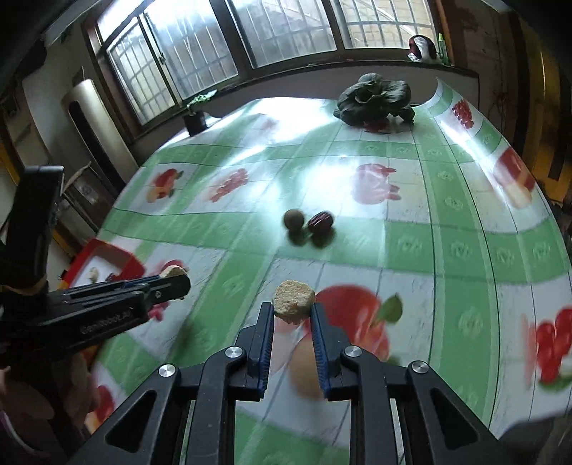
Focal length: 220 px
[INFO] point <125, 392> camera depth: 14.8 centimeters
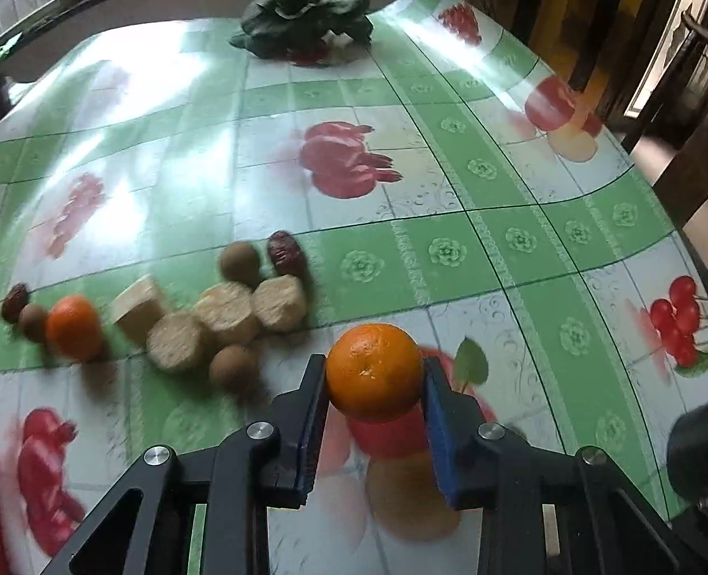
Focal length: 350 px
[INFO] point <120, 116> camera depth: 27.3 centimeters
